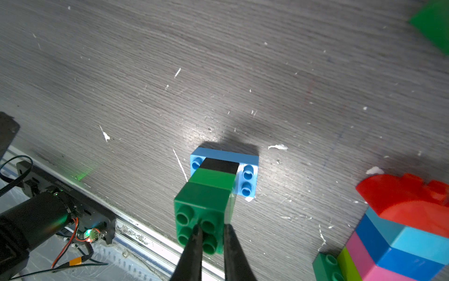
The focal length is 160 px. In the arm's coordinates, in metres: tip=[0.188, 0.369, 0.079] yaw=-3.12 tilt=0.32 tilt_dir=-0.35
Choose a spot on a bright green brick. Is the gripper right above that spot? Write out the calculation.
Bright green brick: at (220, 179)
Going straight down, the gripper lands at: (217, 231)
Error right in the image ≈ -0.006 m
Error up in the image ≈ 0.018 m
Image right, in the arm's axes = (cos(yaw), sin(yaw)) = (cos(-3.12), sin(-3.12)) = (-1.000, -0.022)
Image up, in the arm's axes = (-sin(yaw), cos(yaw)) = (0.022, -1.000)
Move = error right × image right + error up × image up = -0.006 × (-1.000, -0.022) + 0.018 × (0.022, -1.000) = (0.006, -0.018) m
New position = tip + move = (0.188, 0.369) + (0.006, -0.018) = (0.194, 0.351) m
Distance to move = √(0.006² + (-0.018)²) = 0.019 m
Lined up (within 0.02 m)? 0.019 < 0.02, so yes
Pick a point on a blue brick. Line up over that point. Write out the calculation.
Blue brick: at (248, 161)
Going straight down, the gripper lands at: (217, 231)
Error right in the image ≈ 0.010 m
Error up in the image ≈ 0.018 m
Image right, in the arm's axes = (cos(yaw), sin(yaw)) = (cos(-3.12), sin(-3.12)) = (-1.000, -0.022)
Image up, in the arm's axes = (-sin(yaw), cos(yaw)) = (0.022, -1.000)
Move = error right × image right + error up × image up = 0.010 × (-1.000, -0.022) + 0.018 × (0.022, -1.000) = (-0.010, -0.018) m
New position = tip + move = (0.188, 0.369) + (-0.010, -0.018) = (0.178, 0.351) m
Distance to move = √((-0.010)² + (-0.018)²) = 0.021 m
Lined up before the move (within 0.02 m)? 0.021 ≥ 0.02, so no
